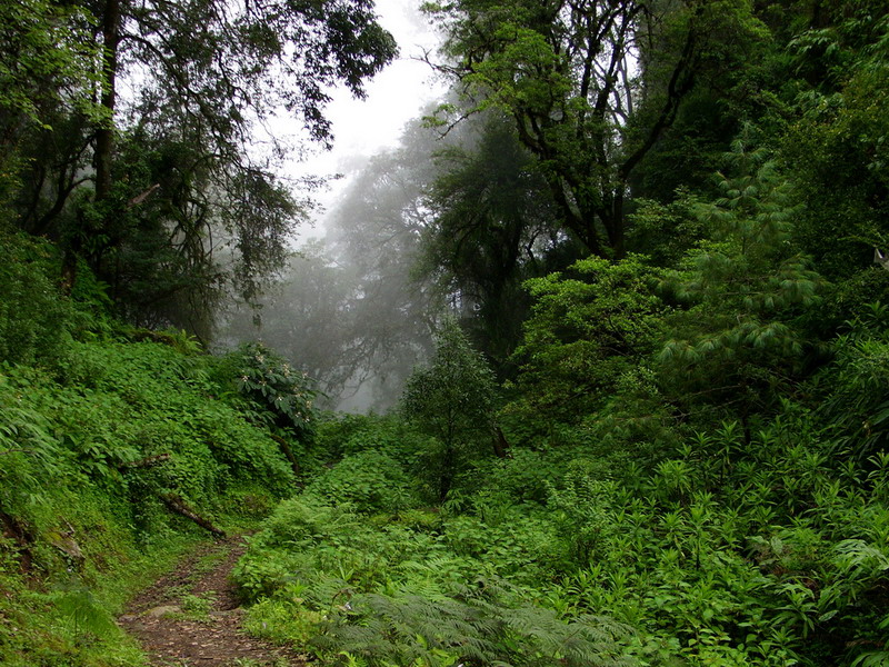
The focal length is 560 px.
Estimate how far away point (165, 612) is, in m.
4.39
